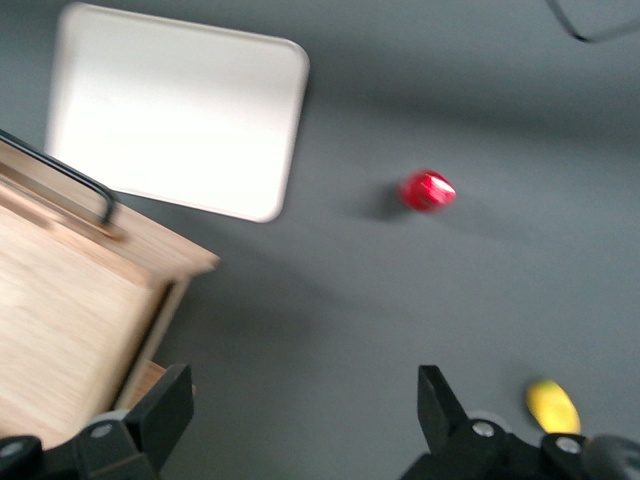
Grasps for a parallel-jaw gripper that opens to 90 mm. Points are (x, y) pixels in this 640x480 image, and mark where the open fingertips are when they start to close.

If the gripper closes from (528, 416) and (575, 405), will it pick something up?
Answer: Yes

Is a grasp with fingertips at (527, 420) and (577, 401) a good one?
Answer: Yes

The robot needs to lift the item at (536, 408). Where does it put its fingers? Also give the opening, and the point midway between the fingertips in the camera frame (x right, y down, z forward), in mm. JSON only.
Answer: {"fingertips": [[525, 414], [574, 397]], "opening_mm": 76, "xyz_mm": [339, 249, 574]}

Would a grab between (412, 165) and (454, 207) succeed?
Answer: Yes

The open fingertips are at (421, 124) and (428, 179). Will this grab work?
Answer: No

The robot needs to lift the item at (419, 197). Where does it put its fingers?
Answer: [[424, 163], [430, 217]]

